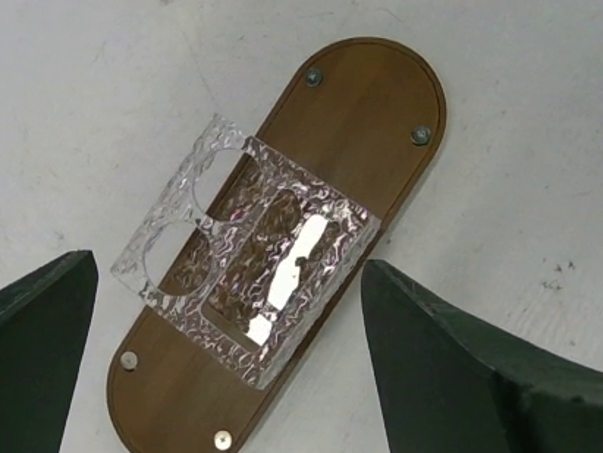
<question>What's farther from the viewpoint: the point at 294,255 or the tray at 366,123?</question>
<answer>Farther: the tray at 366,123</answer>
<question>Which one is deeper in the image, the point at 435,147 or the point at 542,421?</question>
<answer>Looks like the point at 435,147.</answer>
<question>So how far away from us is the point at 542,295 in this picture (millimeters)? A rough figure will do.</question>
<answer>The camera is 366 mm from the point at 542,295.</answer>
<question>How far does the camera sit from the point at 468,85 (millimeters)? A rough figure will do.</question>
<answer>That's 379 mm.</answer>
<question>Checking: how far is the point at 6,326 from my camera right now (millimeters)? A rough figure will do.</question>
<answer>94 mm, roughly.</answer>
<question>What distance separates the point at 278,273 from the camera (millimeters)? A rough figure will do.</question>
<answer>Depth: 281 mm.</answer>
